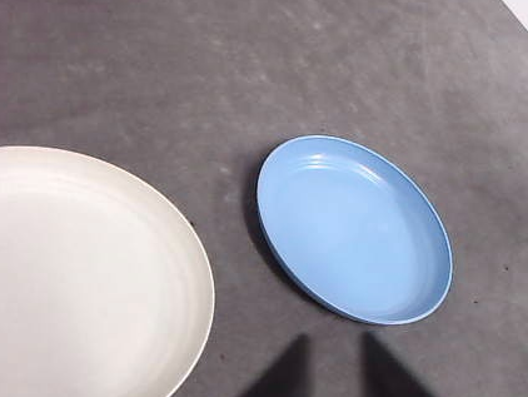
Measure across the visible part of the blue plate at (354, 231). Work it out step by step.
True span ≈ 19.5 cm
Opposite edges: (266, 158), (439, 302)
Apparent span = sqrt((439 - 266)^2 + (302 - 158)^2) = 225 px
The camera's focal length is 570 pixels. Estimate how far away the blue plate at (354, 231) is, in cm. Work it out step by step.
Distance = focal length * true span / apparent span = 570 * 19.5 / 225 = 49.4 cm
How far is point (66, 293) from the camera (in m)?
0.363
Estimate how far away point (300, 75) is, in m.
0.632
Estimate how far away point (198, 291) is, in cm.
39.2
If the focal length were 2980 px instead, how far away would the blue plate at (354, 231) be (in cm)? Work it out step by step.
Distance = focal length * true span / apparent span = 2980 * 19.5 / 225 = 258.3 cm
